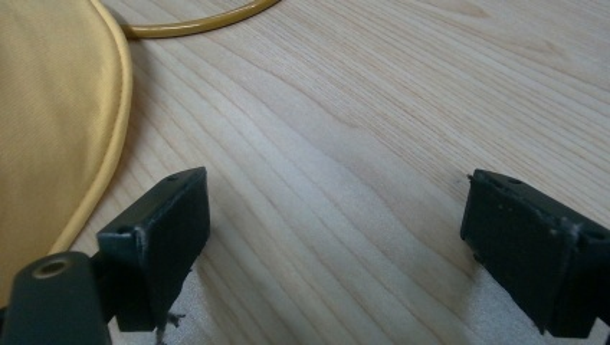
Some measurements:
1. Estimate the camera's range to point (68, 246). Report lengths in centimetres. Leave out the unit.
9.8
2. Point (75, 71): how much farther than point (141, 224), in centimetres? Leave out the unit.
4.1
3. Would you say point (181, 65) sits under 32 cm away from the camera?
Yep
